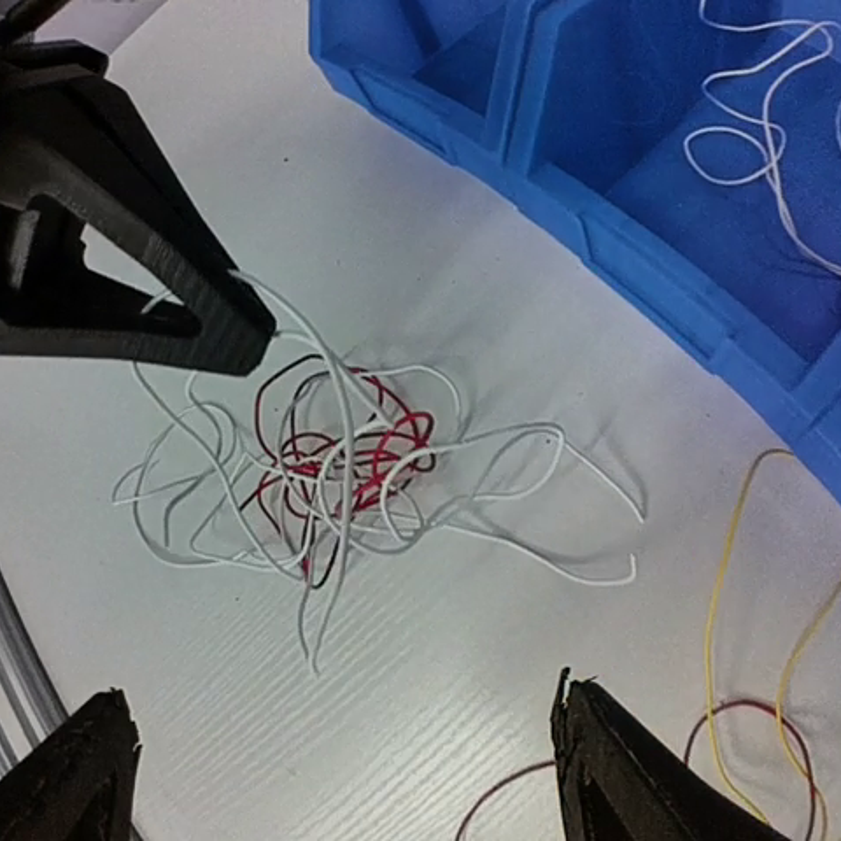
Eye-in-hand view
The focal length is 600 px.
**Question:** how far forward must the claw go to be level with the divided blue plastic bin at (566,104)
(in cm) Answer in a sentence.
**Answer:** The axial distance from the jaws to the divided blue plastic bin at (566,104) is 17.0 cm.

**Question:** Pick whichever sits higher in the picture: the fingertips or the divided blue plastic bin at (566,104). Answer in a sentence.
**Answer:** In the picture, the divided blue plastic bin at (566,104) appears higher than the fingertips.

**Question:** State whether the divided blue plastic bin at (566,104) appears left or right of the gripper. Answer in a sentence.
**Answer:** Relative to the end effector, the divided blue plastic bin at (566,104) falls on the right.

